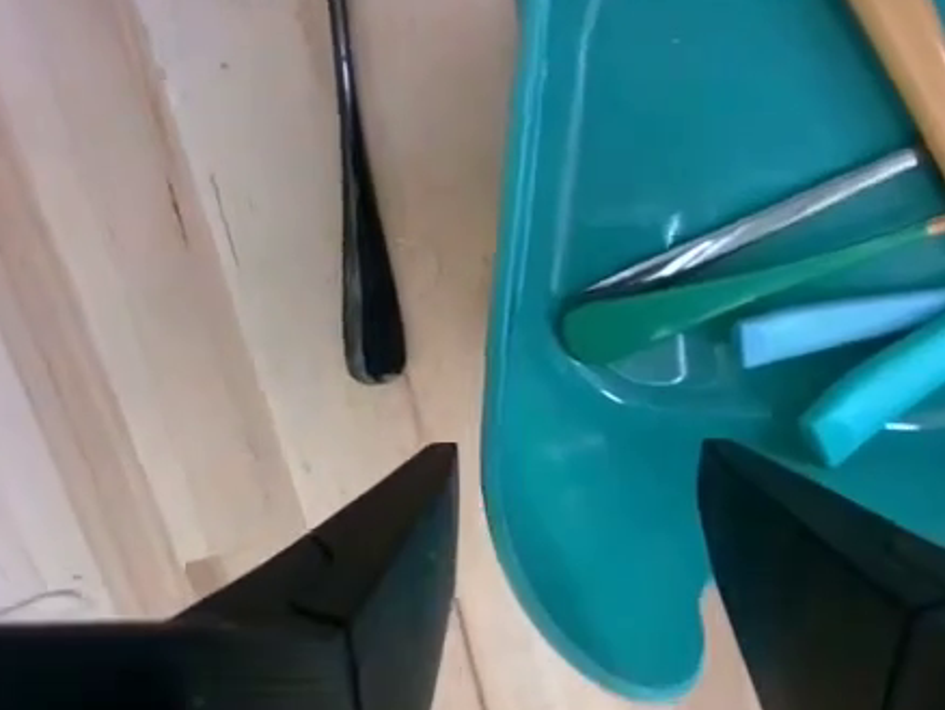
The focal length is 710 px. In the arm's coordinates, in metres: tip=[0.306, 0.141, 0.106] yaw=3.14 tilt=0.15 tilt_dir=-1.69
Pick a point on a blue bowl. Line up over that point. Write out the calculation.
Blue bowl: at (706, 96)
Spot straight below the gripper: (556, 349)
Gap right in the image ~ 0.044 m
Gap up in the image ~ 0.073 m
Image right, in the arm's axes = (cos(yaw), sin(yaw)) = (cos(3.14), sin(3.14)) = (-1.000, 0.002)
Image up, in the arm's axes = (-sin(yaw), cos(yaw)) = (-0.002, -1.000)
Move = gap right * image right + gap up * image up = 0.044 * (-1.000, 0.002) + 0.073 * (-0.002, -1.000) = (-0.044, -0.073) m
New position = tip + move = (0.306, 0.141) + (-0.044, -0.073) = (0.262, 0.068) m
Distance to move = sqrt((-0.044)**2 + (-0.073)**2) = 0.085 m
Lined up already (within 0.02 m)? 0.085 >= 0.02, so no
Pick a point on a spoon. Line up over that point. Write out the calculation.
Spoon: at (613, 324)
Spot straight below the gripper: (556, 349)
Gap right in the image ~ 0.017 m
Gap up in the image ~ 0.008 m
Image right, in the arm's axes = (cos(yaw), sin(yaw)) = (cos(3.14), sin(3.14)) = (-1.000, 0.002)
Image up, in the arm's axes = (-sin(yaw), cos(yaw)) = (-0.002, -1.000)
Move = gap right * image right + gap up * image up = 0.017 * (-1.000, 0.002) + 0.008 * (-0.002, -1.000) = (-0.017, -0.008) m
New position = tip + move = (0.306, 0.141) + (-0.017, -0.008) = (0.289, 0.133) m
Distance to move = sqrt((-0.017)**2 + (-0.008)**2) = 0.019 m
Lined up already (within 0.02 m)? 0.019 < 0.02, so yes
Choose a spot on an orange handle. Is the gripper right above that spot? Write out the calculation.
Orange handle: at (930, 61)
Spot straight below the gripper: (556, 349)
Gap right in the image ~ 0.105 m
Gap up in the image ~ 0.082 m
Image right, in the arm's axes = (cos(yaw), sin(yaw)) = (cos(3.14), sin(3.14)) = (-1.000, 0.002)
Image up, in the arm's axes = (-sin(yaw), cos(yaw)) = (-0.002, -1.000)
Move = gap right * image right + gap up * image up = 0.105 * (-1.000, 0.002) + 0.082 * (-0.002, -1.000) = (-0.105, -0.082) m
New position = tip + move = (0.306, 0.141) + (-0.105, -0.082) = (0.201, 0.059) m
Distance to move = sqrt((-0.105)**2 + (-0.082)**2) = 0.133 m
Lined up (within 0.02 m)? 0.133 >= 0.02, so no
